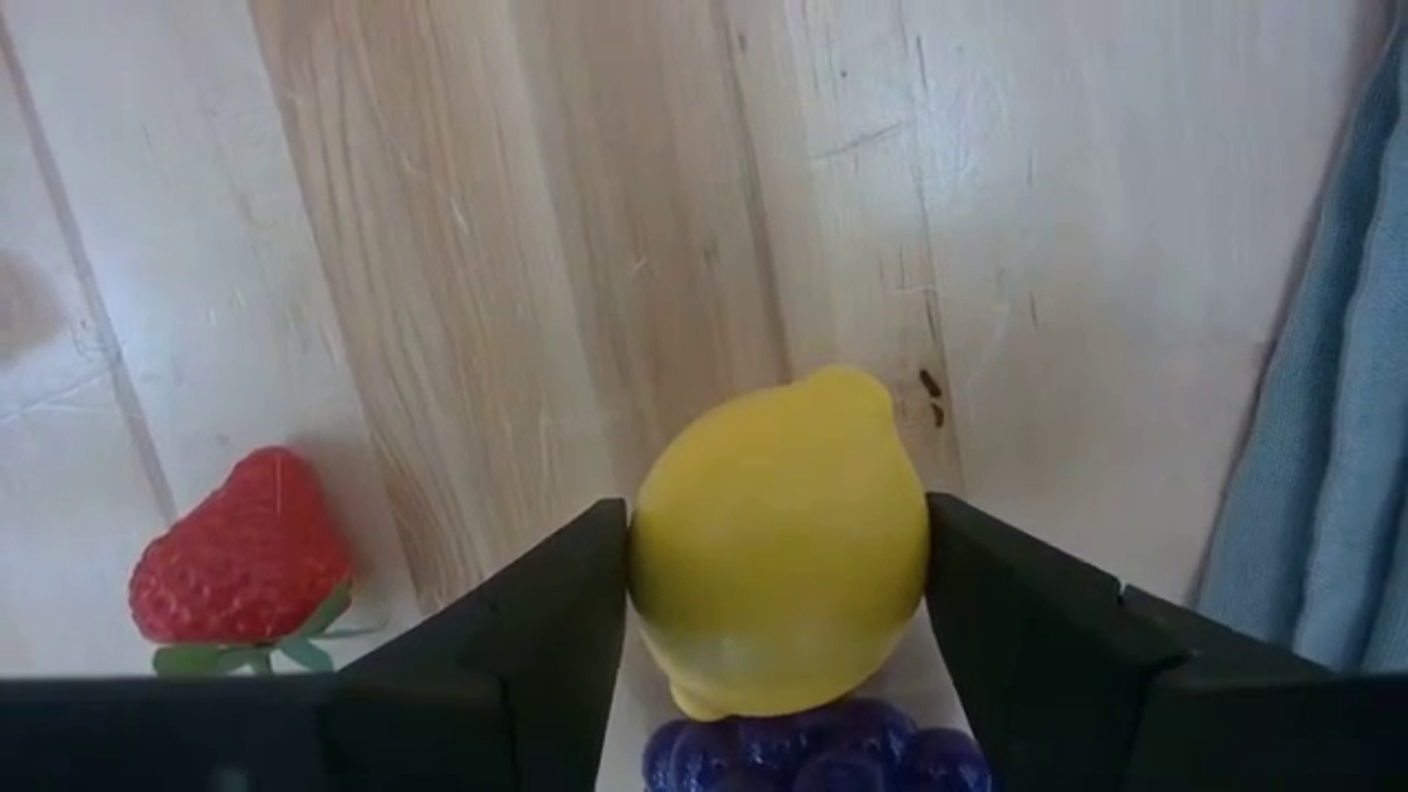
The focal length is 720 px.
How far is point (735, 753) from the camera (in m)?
0.116
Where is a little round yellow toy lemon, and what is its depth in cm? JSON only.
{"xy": [779, 529], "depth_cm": 8.9}
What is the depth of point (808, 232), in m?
0.118
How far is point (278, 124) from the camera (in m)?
0.121
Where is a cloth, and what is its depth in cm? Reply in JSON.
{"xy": [1307, 559], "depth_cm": 12.0}
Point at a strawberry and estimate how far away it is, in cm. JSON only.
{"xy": [243, 573], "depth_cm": 11.1}
